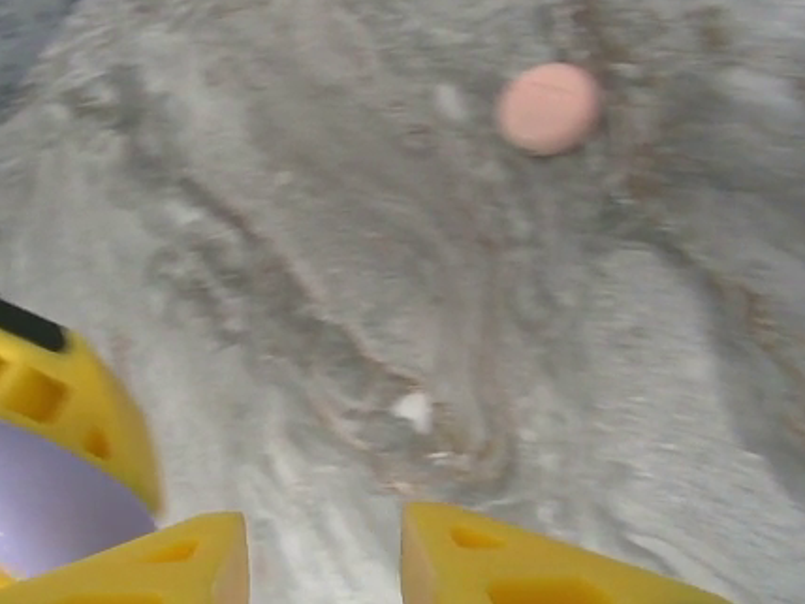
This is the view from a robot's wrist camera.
Estimate the small round pinkish disc's real width, not how big it looks in the image. Use millimetres.
Answer:
52 millimetres.
what is distance between the tiny white fleck at x=412, y=411 and the small round pinkish disc at x=550, y=108
Use millimetres.
Answer:
165 millimetres.
depth from camera for the small round pinkish disc
Use millimetres.
Answer:
365 millimetres.
Could you estimate how far the tiny white fleck is from the camera, in millimetres?
Answer:
361 millimetres.
